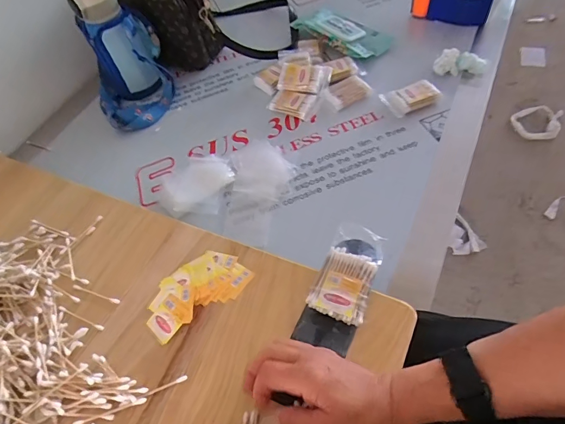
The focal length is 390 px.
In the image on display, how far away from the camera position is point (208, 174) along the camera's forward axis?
24.46 inches

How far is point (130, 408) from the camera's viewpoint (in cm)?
38.7

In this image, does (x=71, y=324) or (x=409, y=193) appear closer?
(x=71, y=324)

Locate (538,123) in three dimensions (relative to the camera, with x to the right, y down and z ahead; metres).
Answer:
(0.791, -0.274, 1.192)

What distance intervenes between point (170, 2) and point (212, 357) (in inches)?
23.97

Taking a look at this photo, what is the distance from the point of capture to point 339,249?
451 mm

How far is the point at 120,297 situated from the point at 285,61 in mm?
522

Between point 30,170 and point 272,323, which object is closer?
point 272,323

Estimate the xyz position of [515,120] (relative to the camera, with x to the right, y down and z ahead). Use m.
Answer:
(0.725, -0.283, 1.201)

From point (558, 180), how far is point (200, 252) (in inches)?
40.96

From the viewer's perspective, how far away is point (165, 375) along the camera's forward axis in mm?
402

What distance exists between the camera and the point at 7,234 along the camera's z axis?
0.56 metres

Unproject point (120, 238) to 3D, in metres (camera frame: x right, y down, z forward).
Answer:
(-0.221, 0.036, 0.525)

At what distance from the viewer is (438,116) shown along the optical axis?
2.134ft

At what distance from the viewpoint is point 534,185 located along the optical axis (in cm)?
105.0

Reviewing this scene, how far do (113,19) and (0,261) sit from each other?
433 millimetres

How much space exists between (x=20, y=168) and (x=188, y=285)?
390 millimetres

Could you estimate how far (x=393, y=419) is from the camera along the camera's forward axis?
308mm

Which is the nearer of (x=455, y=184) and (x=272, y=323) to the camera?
(x=272, y=323)

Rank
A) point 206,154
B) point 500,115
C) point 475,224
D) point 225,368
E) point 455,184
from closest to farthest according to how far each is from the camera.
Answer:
point 225,368, point 455,184, point 206,154, point 475,224, point 500,115

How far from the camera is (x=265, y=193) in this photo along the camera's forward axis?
595mm

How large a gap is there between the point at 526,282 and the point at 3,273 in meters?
1.04

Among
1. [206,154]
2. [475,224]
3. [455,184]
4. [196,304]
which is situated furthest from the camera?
[475,224]
